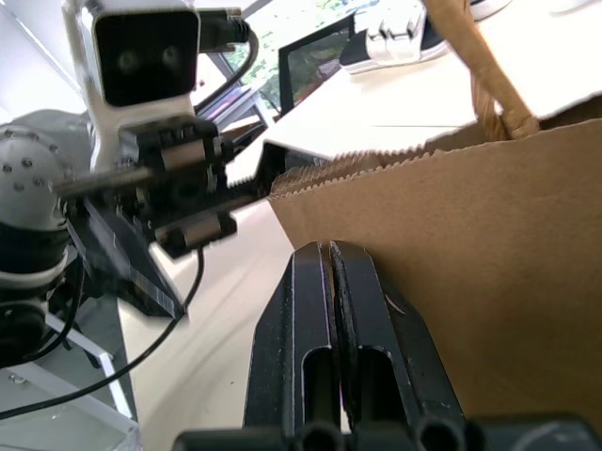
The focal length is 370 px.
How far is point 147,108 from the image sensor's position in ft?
0.52

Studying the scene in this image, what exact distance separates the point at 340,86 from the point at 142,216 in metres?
0.53

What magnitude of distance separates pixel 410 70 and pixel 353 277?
491mm

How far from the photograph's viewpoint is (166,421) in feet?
0.87

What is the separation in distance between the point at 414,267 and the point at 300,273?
0.03 meters

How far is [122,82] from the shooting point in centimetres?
14.3

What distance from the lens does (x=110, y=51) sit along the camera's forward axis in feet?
0.43

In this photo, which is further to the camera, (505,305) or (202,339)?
(202,339)

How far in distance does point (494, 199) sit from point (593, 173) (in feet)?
0.05

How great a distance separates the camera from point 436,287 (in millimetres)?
89

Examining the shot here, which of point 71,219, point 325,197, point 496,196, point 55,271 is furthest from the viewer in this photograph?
point 55,271

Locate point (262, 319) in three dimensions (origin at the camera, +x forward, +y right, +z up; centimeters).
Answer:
(7.0, -0.6, -1.8)

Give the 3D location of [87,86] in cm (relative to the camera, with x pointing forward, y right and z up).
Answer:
(14.5, -8.2, 5.5)

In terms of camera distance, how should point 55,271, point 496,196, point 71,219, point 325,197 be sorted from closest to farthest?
1. point 496,196
2. point 325,197
3. point 71,219
4. point 55,271

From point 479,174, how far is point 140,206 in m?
0.13

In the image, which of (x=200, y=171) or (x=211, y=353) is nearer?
(x=200, y=171)

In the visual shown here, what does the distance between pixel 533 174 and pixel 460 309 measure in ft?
0.12

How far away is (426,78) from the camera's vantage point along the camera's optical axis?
1.472ft

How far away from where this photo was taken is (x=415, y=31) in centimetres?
47.9

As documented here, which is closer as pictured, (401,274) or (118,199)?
(401,274)

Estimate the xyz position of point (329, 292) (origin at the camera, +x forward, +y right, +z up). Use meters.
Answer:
(0.074, 0.007, -0.013)

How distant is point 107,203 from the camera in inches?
5.30

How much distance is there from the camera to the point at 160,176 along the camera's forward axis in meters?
0.15
